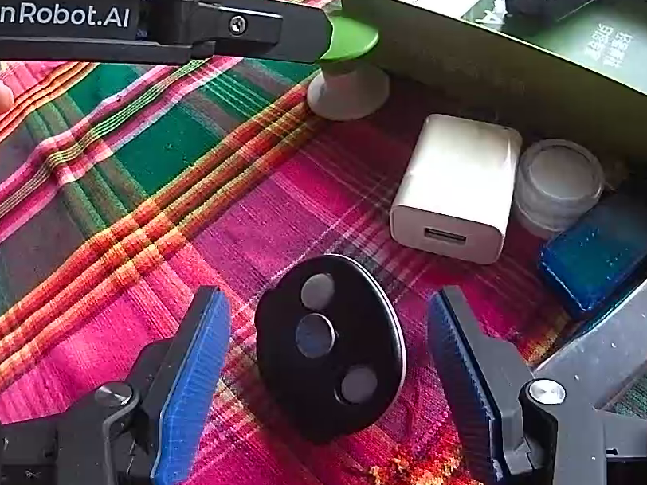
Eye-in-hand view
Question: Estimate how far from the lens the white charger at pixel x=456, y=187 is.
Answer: The white charger at pixel x=456, y=187 sits about 13.4 centimeters away.

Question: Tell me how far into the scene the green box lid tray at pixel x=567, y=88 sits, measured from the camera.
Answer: The green box lid tray at pixel x=567, y=88 sits about 14.1 centimeters away.

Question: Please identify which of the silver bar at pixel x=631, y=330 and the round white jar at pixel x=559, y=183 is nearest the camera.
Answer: I'd say the silver bar.

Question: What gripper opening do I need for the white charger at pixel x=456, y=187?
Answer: It's about 3.2 centimeters across.

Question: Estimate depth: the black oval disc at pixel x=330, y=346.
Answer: Estimated at 10.5 centimeters.

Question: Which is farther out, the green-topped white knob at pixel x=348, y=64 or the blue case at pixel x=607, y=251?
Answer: The green-topped white knob is further away.

